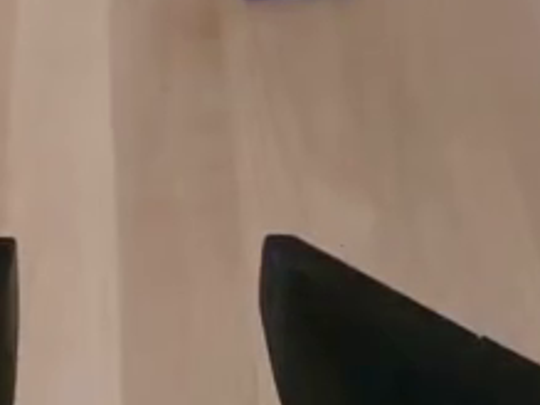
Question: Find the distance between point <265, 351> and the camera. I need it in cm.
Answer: 27.9

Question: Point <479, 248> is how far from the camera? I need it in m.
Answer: 0.285

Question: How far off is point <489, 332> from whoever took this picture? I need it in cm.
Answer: 27.4

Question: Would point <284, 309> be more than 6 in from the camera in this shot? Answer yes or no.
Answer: no

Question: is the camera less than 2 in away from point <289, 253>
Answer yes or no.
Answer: no

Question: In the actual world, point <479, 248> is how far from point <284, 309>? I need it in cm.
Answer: 19.4

